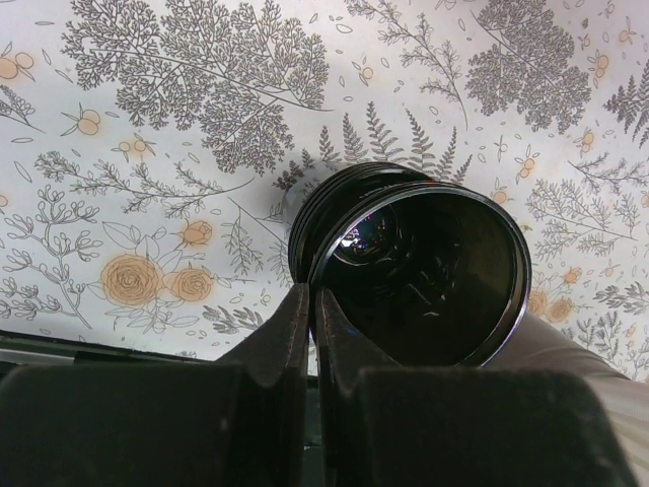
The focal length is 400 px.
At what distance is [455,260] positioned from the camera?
0.19m

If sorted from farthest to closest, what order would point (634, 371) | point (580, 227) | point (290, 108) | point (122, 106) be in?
point (634, 371)
point (580, 227)
point (290, 108)
point (122, 106)

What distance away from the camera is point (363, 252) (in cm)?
22.8

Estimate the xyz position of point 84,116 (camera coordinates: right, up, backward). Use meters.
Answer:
(-0.139, 0.078, -0.236)

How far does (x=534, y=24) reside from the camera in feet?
0.95

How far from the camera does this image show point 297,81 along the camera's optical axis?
261 mm

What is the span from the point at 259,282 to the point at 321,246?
171 mm

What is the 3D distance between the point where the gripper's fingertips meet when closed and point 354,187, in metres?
0.05

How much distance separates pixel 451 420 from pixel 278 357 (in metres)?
0.06

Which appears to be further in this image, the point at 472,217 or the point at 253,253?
the point at 253,253

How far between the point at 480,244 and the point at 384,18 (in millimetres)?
177

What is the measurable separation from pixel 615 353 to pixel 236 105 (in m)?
0.49

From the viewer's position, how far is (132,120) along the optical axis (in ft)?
0.80

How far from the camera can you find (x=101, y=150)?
0.802ft

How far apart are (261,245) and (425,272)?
0.13m

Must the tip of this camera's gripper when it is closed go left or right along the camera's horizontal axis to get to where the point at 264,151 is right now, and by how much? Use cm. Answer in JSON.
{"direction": "left", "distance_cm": 3.4}

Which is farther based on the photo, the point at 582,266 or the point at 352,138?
the point at 582,266

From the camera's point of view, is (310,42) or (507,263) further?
(310,42)

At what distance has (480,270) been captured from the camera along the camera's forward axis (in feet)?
0.58

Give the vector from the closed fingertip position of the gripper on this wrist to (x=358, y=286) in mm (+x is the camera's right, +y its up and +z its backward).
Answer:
(24, -4, -71)

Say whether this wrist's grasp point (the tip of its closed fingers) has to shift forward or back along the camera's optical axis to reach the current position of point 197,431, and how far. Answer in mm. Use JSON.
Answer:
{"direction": "back", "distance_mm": 113}

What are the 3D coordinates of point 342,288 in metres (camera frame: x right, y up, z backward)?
(0.014, -0.023, -0.218)

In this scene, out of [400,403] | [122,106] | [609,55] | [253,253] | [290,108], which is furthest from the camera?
[609,55]

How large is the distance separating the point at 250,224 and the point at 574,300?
34.0cm

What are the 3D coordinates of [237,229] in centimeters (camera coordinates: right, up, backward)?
(-5.6, 1.2, -28.5)

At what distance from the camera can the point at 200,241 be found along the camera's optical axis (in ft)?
0.92

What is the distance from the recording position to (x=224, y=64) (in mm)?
246
